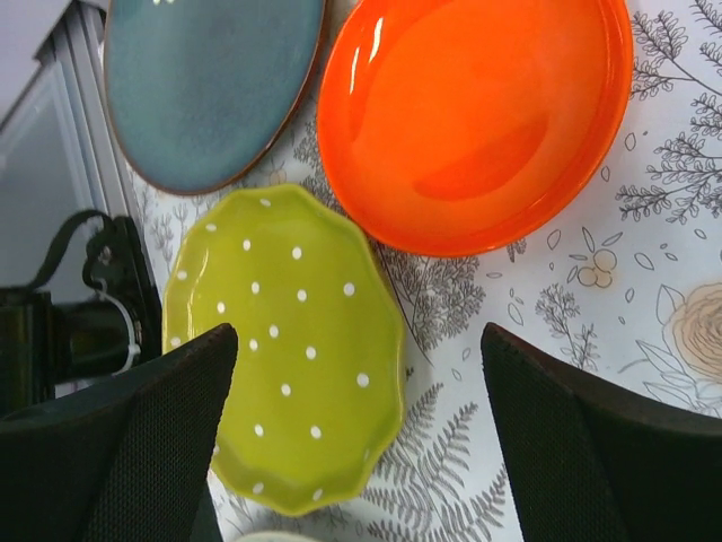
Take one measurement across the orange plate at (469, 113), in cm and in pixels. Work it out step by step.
Real size ≈ 14.4 cm
Opposite edges: (318, 128), (617, 128)
Size in the image = 617 - 318 = 299 px
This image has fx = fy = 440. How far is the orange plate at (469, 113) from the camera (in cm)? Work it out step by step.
Distance from the camera = focal length * real size / size in the image = 440 * 14.4 / 299 = 21.2 cm
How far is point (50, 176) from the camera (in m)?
0.459
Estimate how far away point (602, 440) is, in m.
0.073
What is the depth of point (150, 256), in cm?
36.4
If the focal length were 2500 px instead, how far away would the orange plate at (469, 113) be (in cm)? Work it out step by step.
Distance from the camera = focal length * real size / size in the image = 2500 * 14.4 / 299 = 120.4 cm
